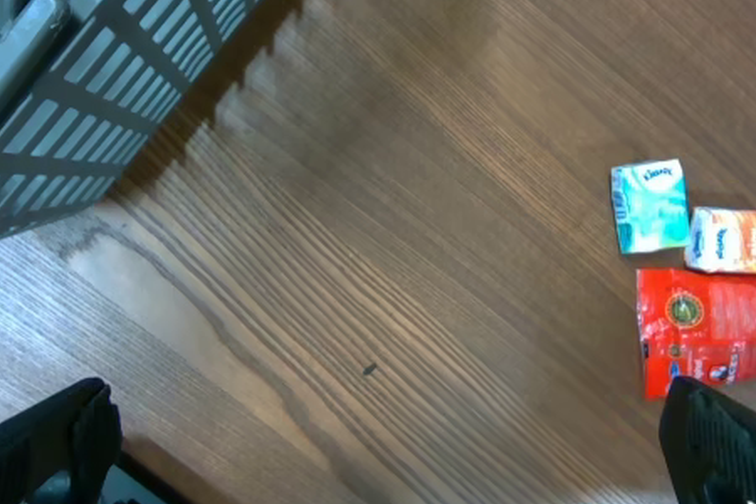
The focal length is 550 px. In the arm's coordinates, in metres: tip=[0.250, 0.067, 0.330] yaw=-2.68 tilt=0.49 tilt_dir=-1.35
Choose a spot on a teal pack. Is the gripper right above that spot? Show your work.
Teal pack: at (649, 195)
Going straight down, the gripper lands at: (334, 263)
Gap right in the picture: about 0.251 m
Gap up in the picture: about 0.057 m
Picture right, in the arm's axes = (cos(yaw), sin(yaw)) = (cos(-2.68), sin(-2.68)) = (-0.895, -0.445)
Picture up, in the arm's axes = (-sin(yaw), cos(yaw)) = (0.445, -0.895)
Move = gap right * picture right + gap up * picture up = 0.251 * (-0.895, -0.445) + 0.057 * (0.445, -0.895) = (-0.199, -0.163) m
Target = tip + move = (0.250, 0.067) + (-0.199, -0.163) = (0.051, -0.096) m
Distance to move = sqrt((-0.199)^2 + (-0.163)^2) = 0.257 m
Lined up (within 0.02 m)? 0.257 >= 0.02, so no
